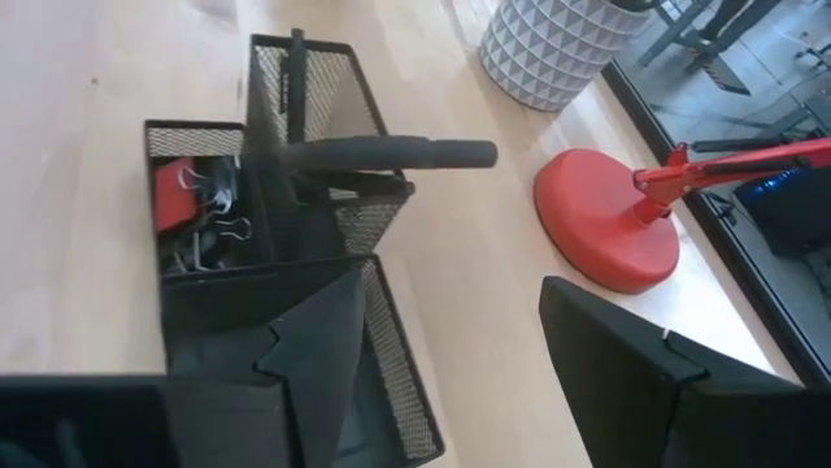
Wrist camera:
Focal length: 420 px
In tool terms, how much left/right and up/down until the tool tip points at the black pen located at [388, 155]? Move 19 millimetres to the left and 32 millimetres up to align with the black pen located at [388, 155].
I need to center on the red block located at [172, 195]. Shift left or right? For the red block located at [172, 195], it's left.
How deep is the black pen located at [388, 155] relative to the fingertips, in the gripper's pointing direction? The black pen located at [388, 155] is 33 millimetres ahead.
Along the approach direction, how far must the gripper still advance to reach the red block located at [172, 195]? 127 millimetres along the approach axis.
